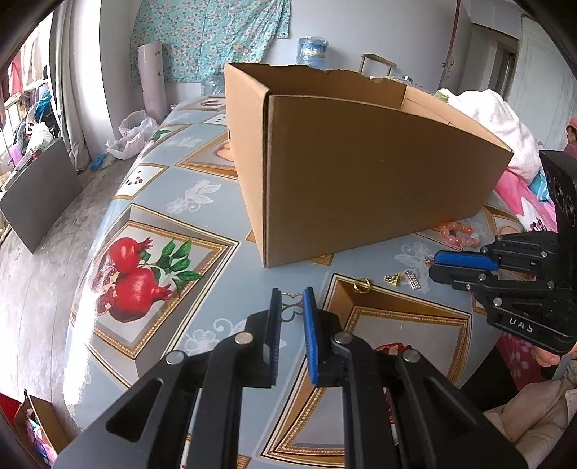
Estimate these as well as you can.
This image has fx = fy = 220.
Prompt: Which is closer to where the photo was taken from, point (379, 210) or point (411, 223)?
Response: Should be point (379, 210).

Prompt: In this picture, how far from the camera is point (432, 201)?
Response: That's 6.0 in.

Prompt: Estimate the distance from the camera to point (225, 229).
Response: Estimated at 6.8 in.

